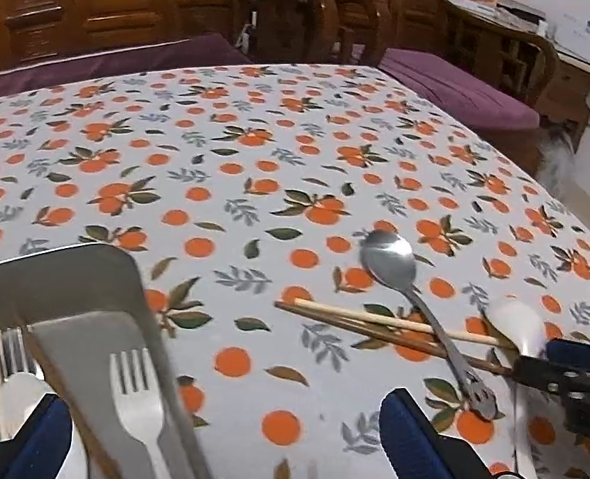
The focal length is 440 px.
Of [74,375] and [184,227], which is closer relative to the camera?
[74,375]

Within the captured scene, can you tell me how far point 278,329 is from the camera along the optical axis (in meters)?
0.27

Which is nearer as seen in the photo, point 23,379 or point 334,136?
point 23,379

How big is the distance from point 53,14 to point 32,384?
1.18 metres

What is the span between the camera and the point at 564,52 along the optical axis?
4.311 ft

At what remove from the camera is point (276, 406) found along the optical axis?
0.22 m

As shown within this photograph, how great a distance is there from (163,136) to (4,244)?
21.2cm

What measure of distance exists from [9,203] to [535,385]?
0.43 m

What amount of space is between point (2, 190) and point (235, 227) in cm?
22.4

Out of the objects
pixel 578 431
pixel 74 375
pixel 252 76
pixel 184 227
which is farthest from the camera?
pixel 252 76

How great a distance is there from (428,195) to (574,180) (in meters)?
1.63

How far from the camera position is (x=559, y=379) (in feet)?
0.70

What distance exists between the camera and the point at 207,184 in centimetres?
38.1

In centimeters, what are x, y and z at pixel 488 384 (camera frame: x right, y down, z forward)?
(13.0, 9.1, 25.6)

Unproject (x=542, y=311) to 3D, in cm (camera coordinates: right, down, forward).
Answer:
(21.0, 5.4, 32.1)

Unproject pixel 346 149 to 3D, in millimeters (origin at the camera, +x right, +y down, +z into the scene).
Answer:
(58, -99, 475)

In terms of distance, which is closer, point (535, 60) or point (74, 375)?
point (74, 375)

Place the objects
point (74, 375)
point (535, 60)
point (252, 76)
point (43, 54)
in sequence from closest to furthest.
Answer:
point (74, 375)
point (252, 76)
point (43, 54)
point (535, 60)

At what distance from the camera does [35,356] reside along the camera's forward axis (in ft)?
0.67

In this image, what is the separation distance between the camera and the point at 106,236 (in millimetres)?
309

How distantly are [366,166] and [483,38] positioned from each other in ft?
3.98

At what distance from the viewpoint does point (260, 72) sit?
0.65 metres

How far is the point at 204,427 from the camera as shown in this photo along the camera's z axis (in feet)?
0.68
